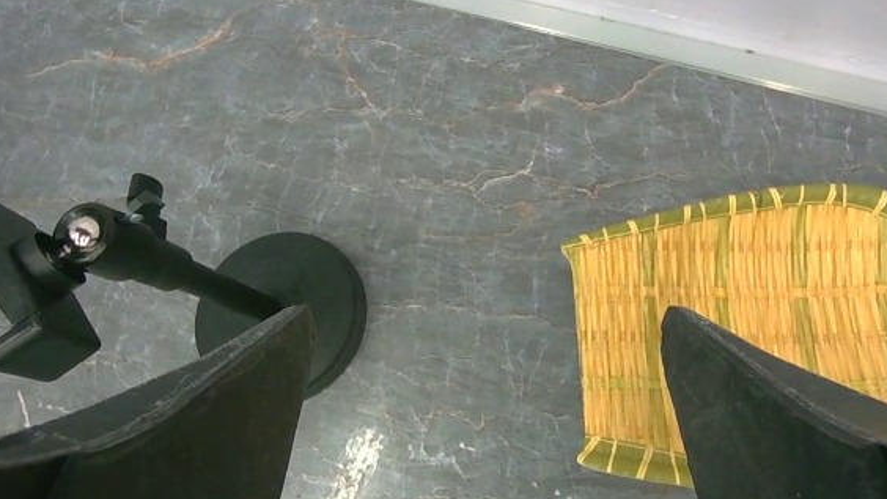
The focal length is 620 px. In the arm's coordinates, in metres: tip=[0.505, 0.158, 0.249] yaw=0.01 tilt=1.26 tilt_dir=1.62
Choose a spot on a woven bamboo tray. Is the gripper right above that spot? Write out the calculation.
Woven bamboo tray: pixel (834, 276)
Where the gripper would land: (537, 420)
Gap right in the picture ≈ 0.176 m
Gap up in the picture ≈ 0.073 m
Picture right, in the arm's axes = (cos(yaw), sin(yaw)) = (cos(0.01), sin(0.01)) = (1.000, 0.010)
Picture up, in the arm's axes = (-sin(yaw), cos(yaw)) = (-0.010, 1.000)
Move = gap right × picture right + gap up × picture up = 0.176 × (1.000, 0.010) + 0.073 × (-0.010, 1.000) = (0.175, 0.075) m
Target = tip + move = (0.505, 0.158) + (0.175, 0.075) = (0.680, 0.233) m
Length of the move = √(0.175² + 0.075²) = 0.190 m
Lined up (within 0.02 m)? 0.190 ≥ 0.02, so no
